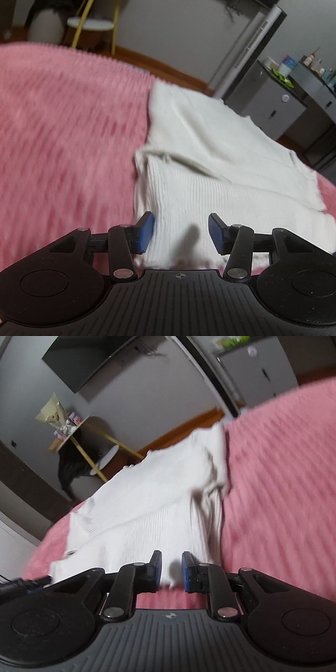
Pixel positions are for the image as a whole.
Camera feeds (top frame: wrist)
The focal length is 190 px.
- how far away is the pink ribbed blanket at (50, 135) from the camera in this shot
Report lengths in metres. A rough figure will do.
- Its depth is about 0.20 metres.
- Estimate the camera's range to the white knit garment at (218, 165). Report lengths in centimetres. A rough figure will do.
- Around 27 centimetres.
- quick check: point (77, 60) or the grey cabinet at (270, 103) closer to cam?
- Pretty sure it's point (77, 60).
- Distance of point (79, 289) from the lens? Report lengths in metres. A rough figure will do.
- The camera is 0.05 metres from point (79, 289).
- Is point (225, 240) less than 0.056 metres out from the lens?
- No
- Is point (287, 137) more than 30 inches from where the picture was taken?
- Yes
